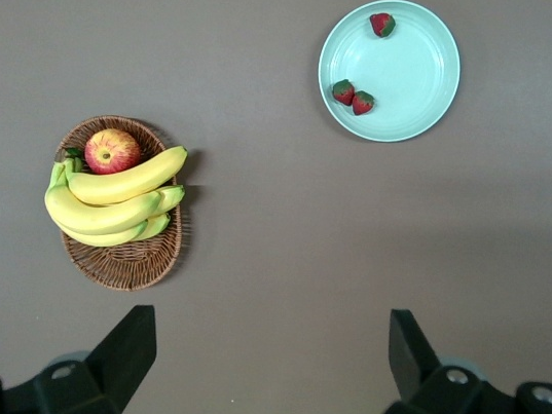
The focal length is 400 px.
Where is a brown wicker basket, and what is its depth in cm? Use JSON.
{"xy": [132, 266], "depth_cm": 65.4}
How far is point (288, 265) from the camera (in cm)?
63.9
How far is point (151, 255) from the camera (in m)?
0.651
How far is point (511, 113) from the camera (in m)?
0.579
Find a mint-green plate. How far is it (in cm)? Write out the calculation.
Pixel: (408, 69)
Edges: (319, 70), (460, 70)
Size in the image = 460 - 319 = 141 px
Real size ≈ 19.8 cm
Distance = focal length * real size / size in the image = 400 * 19.8 / 141 = 56.2 cm
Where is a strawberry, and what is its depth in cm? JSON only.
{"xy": [382, 23], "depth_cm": 55.3}
